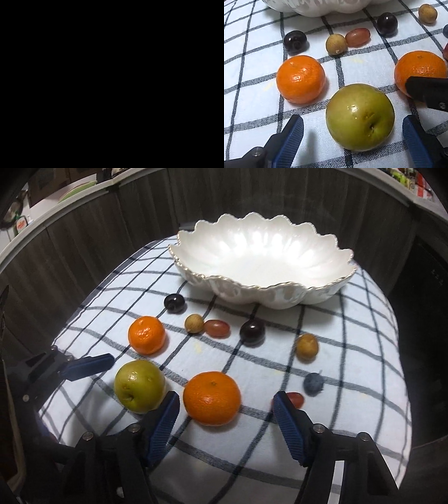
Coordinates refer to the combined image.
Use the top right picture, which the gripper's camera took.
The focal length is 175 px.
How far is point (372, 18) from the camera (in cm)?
22.5
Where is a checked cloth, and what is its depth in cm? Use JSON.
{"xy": [241, 106], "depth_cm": 15.8}
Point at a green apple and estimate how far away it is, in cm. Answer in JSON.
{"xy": [360, 116], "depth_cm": 10.0}
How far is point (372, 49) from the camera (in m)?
0.191
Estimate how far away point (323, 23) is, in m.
0.227
